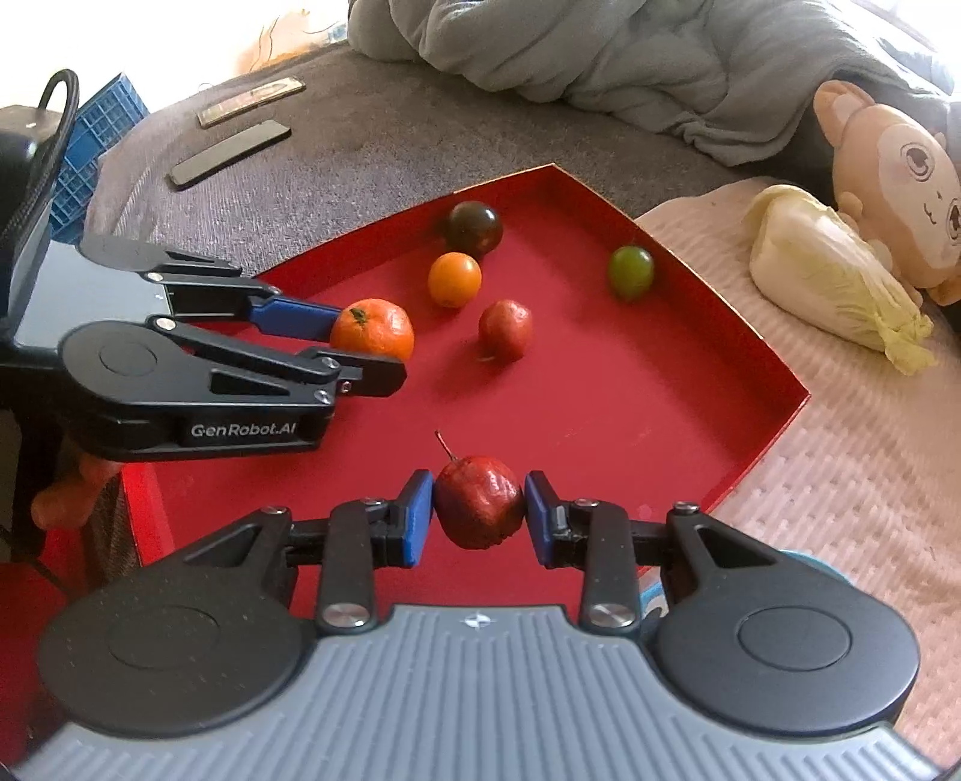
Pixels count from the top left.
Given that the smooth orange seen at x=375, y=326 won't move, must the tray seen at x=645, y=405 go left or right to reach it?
left
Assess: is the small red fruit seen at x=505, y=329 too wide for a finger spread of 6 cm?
no
